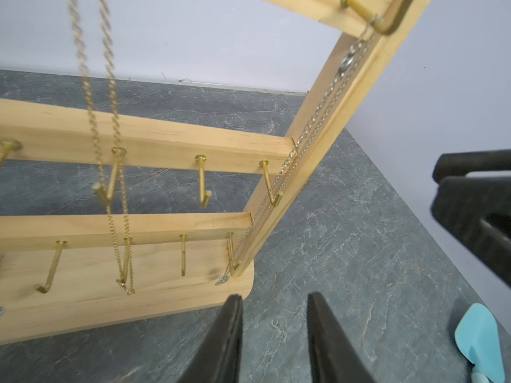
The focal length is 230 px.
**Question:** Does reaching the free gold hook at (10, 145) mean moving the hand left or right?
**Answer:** left

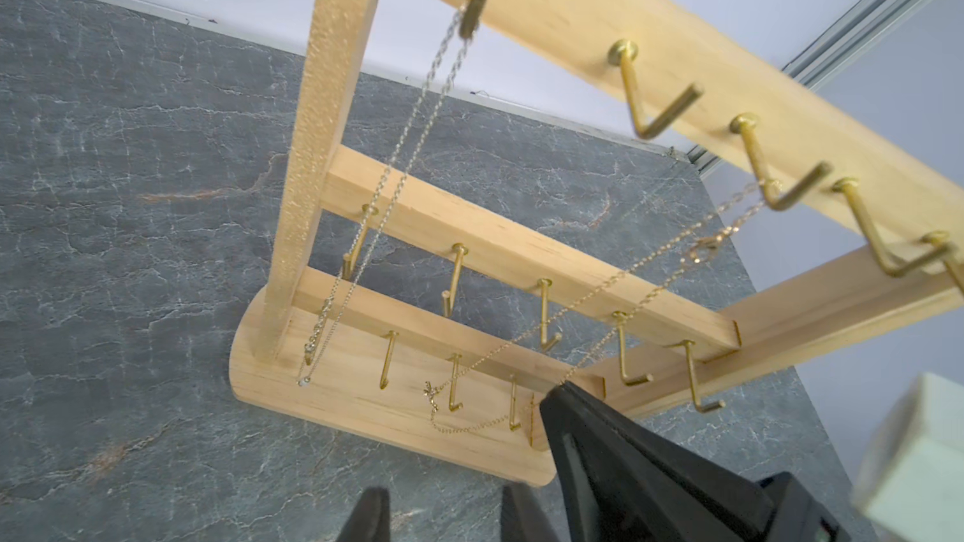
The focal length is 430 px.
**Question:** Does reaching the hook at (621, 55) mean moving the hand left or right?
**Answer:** right

